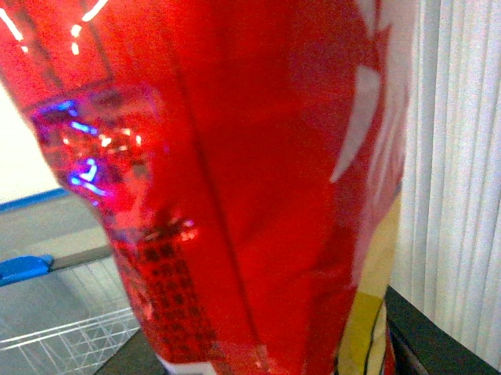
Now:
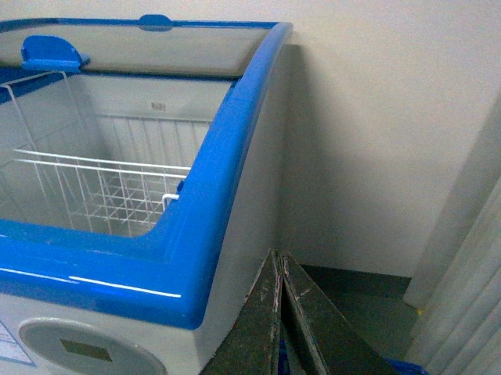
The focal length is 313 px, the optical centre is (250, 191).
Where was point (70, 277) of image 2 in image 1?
out of view
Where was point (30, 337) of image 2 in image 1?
out of view
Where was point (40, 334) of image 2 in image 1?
out of view
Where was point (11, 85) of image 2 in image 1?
out of view
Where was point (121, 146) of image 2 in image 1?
[92, 295]
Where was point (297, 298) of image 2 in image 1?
on the gripper
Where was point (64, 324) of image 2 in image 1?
out of view
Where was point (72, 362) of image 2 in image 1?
out of view
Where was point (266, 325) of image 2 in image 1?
on the gripper
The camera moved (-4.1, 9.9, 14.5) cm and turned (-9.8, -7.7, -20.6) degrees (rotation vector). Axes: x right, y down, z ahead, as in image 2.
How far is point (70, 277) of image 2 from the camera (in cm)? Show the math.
In image 1: out of view, so can't triangulate
Depth ~ 16.1 cm
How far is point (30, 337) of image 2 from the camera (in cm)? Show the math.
In image 1: out of view, so can't triangulate
Depth ~ 21.1 cm
